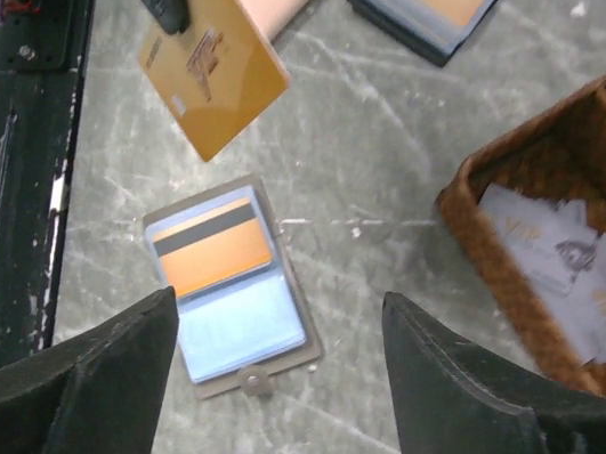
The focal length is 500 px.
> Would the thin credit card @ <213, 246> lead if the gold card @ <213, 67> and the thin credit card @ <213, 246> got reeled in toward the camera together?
No
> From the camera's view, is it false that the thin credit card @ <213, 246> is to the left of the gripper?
No
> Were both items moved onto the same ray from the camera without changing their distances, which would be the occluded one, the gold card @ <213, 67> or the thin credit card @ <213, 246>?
The thin credit card
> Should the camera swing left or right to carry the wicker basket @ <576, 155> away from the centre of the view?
Left
